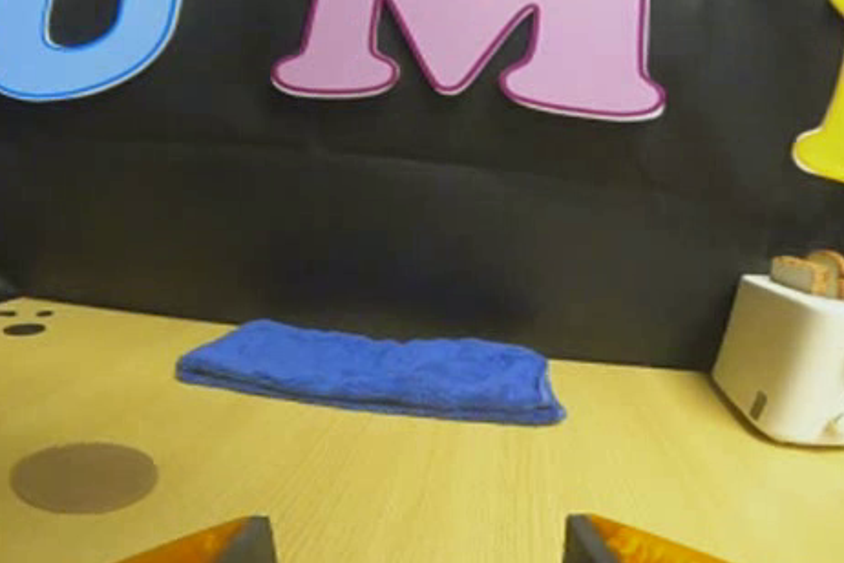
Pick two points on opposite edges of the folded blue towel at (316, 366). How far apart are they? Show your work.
True size ≈ 35.7 cm
Edge pixels: (182, 354), (552, 388)
Apparent size = √((552 − 182)² + (388 − 354)²) = 372 px
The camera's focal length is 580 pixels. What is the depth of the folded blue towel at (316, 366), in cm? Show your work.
Distance from the camera = focal length × true size ÷ apparent size = 580 × 35.7 ÷ 372 = 55.7 cm
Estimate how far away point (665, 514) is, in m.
0.356
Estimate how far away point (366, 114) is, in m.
0.568
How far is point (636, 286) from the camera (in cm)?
61.7
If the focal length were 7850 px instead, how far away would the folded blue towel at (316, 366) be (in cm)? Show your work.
Distance from the camera = focal length × true size ÷ apparent size = 7850 × 35.7 ÷ 372 = 753.3 cm
